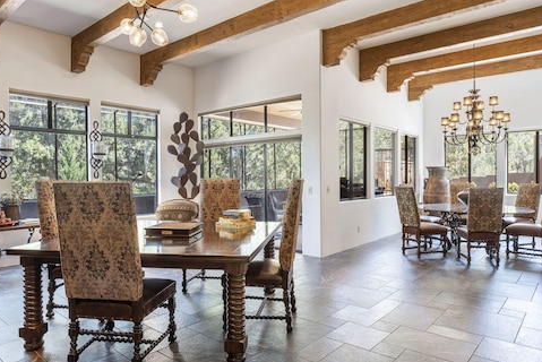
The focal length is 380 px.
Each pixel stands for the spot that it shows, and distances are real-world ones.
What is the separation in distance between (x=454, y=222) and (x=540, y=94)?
12.5 ft

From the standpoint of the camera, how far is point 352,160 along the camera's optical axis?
22.2 ft

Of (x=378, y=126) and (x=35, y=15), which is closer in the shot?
(x=35, y=15)

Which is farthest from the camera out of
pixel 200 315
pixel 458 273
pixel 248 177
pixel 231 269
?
pixel 248 177

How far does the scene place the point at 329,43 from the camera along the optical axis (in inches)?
224

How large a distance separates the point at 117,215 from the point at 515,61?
7.91 meters

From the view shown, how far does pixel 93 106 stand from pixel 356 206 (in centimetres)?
474

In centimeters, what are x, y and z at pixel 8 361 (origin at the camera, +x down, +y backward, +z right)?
(121, -252, -176)

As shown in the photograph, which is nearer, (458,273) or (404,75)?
(458,273)

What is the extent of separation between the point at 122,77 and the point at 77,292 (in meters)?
5.09

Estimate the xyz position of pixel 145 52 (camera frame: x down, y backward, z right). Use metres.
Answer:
(-2.24, -6.64, -2.19)

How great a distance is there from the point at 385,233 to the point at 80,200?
651cm

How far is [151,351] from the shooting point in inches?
98.5

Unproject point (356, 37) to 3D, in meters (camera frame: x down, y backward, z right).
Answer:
(-2.05, -5.42, 1.23)

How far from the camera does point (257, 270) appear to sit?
9.90 feet

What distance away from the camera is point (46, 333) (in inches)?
117

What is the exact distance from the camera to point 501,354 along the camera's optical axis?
2.58 meters

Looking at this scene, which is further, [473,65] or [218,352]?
[473,65]

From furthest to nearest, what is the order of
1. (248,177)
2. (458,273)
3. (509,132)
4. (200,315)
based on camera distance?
1. (509,132)
2. (248,177)
3. (458,273)
4. (200,315)

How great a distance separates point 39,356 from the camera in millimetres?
2587

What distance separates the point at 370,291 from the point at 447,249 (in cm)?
268

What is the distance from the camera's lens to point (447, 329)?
3.01 meters

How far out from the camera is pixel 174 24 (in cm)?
542
